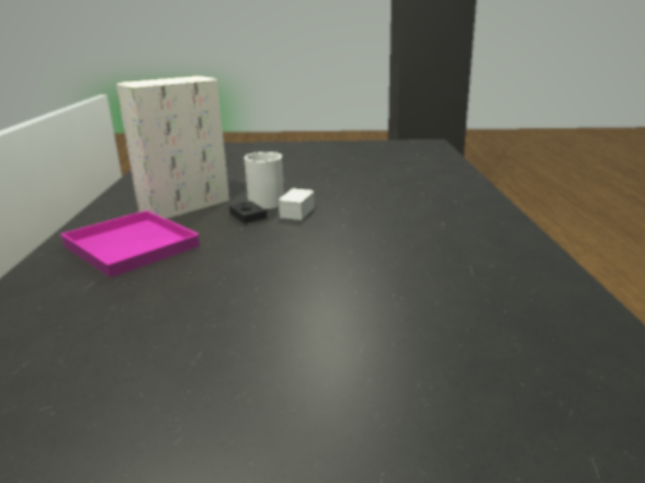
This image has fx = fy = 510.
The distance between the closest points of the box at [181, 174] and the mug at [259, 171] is 4.5 cm.
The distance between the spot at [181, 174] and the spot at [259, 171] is 14.7 cm.
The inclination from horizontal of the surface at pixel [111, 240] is 0°.
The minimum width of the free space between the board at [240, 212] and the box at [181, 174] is 6.7 cm.
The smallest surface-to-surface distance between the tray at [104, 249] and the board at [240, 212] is 11.0 cm.
